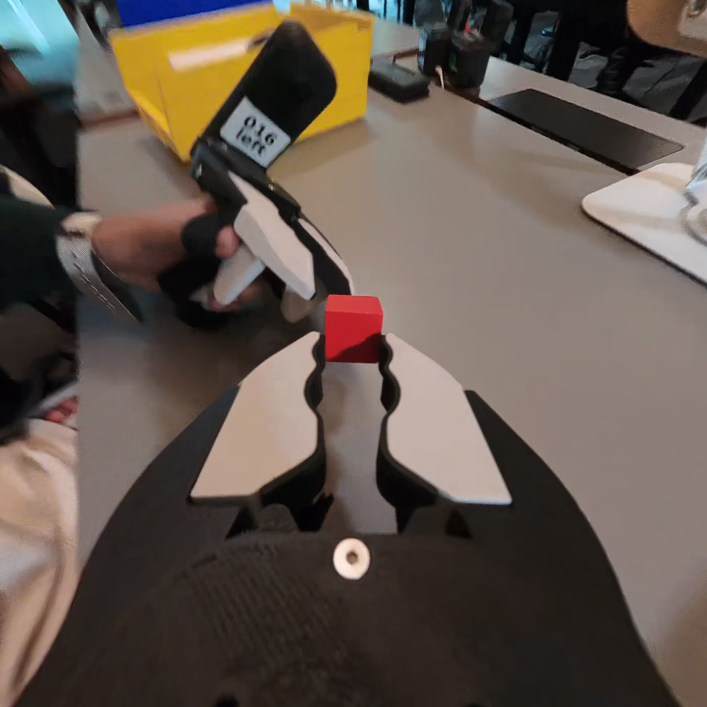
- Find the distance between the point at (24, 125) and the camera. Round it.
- I'd say 66 cm.
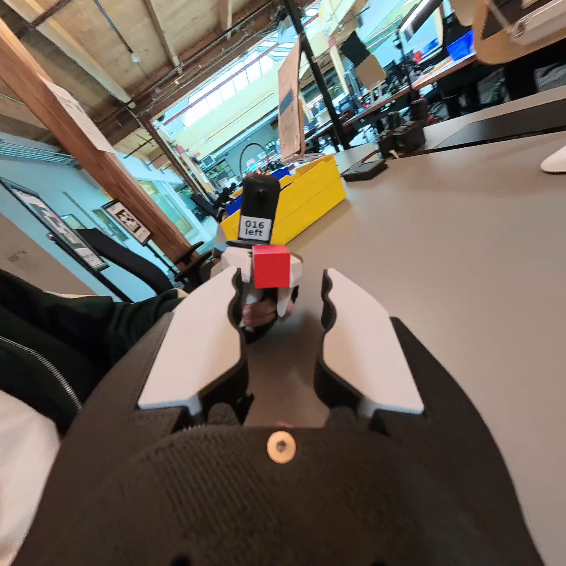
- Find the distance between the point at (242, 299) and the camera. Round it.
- I'd say 27 cm.
